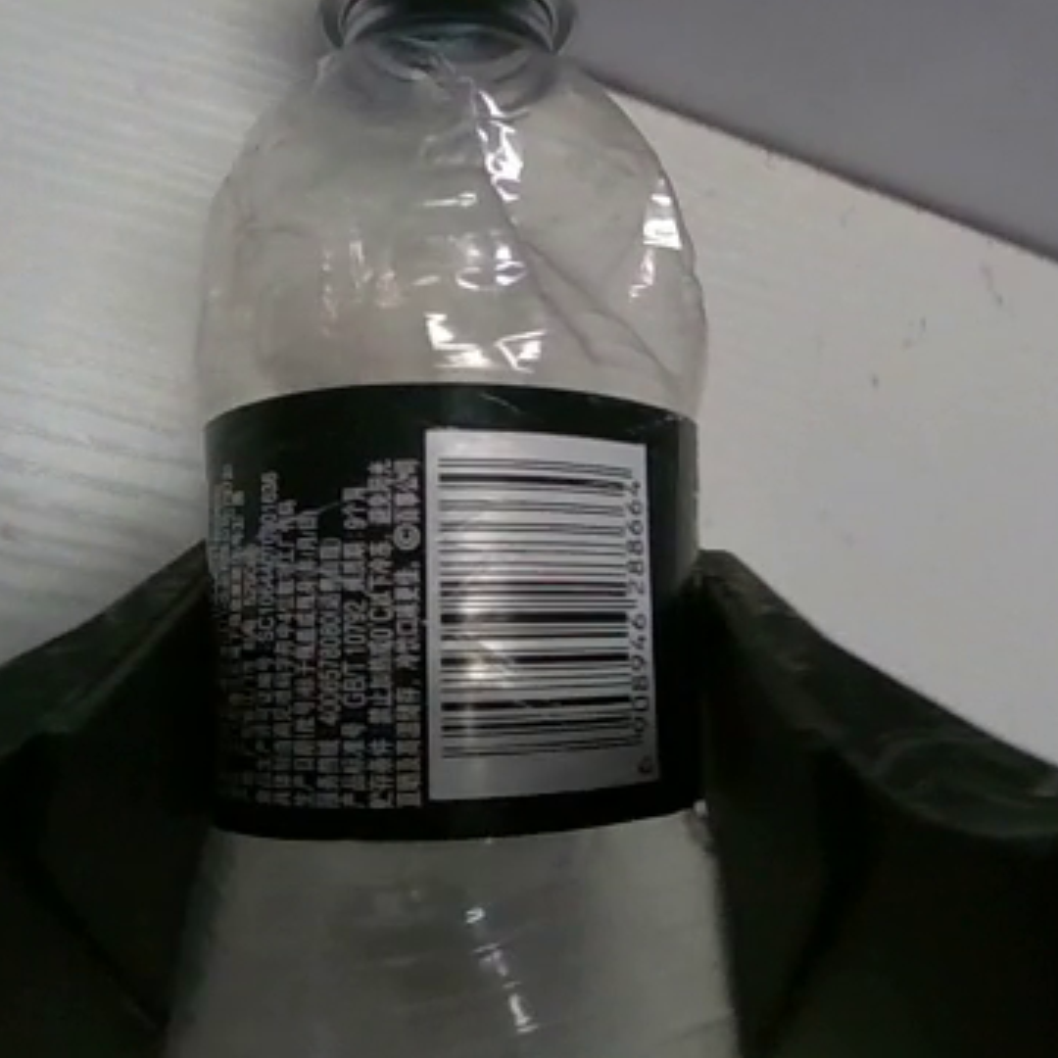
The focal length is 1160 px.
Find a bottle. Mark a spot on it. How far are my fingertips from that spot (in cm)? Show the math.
Where the fingertips would meet: pixel (473, 573), depth ≈ 14.9 cm
Bottle: pixel (456, 938), depth ≈ 9.7 cm
Forward = object depth - fingertip depth = 9.7 - 14.9 = -5.2 cm
Right of the fingertips ≈ 0.0 cm
Down from the fingertips ≈ 2.5 cm
Distance = sqrt(forward^2 + right^2 + down^2) = sqrt((-5.2)^2 + 0.0^2 + 2.5^2) = 5.8 cm
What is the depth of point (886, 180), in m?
0.191
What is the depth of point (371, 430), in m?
0.106
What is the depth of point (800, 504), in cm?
17.6
